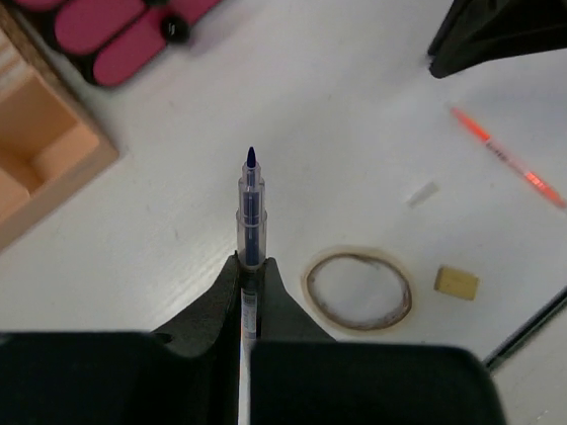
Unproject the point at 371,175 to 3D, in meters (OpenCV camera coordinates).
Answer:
(0.085, -0.036, 0.391)

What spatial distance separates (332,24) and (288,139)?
134 mm

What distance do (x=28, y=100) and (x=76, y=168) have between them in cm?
7.0

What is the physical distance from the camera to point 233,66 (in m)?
0.417

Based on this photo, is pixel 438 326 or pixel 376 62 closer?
pixel 438 326

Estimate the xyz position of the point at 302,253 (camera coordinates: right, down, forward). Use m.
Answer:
(0.018, 0.039, 0.381)

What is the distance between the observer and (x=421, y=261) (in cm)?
37.5

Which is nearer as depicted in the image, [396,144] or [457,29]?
[457,29]

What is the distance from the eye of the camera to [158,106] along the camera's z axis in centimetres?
41.4

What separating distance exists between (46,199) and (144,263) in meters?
0.113

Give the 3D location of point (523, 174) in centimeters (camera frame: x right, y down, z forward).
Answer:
(23.0, -3.6, 38.5)

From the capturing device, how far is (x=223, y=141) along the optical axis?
0.404 meters

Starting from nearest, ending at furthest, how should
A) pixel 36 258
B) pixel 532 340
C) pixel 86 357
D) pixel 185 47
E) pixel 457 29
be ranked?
pixel 86 357
pixel 457 29
pixel 532 340
pixel 36 258
pixel 185 47

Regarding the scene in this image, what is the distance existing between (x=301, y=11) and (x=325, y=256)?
10.30 inches

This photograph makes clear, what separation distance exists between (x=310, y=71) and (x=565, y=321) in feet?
1.099

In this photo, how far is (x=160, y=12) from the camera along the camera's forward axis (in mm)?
370

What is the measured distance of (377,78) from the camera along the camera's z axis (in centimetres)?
40.8

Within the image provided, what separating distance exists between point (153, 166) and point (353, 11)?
0.873 feet

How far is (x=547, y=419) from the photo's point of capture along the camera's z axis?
34.4cm

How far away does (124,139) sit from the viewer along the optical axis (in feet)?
1.342

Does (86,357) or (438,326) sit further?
(438,326)

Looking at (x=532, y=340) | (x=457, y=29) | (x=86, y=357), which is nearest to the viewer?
(x=86, y=357)

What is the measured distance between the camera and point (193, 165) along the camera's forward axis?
1.314ft
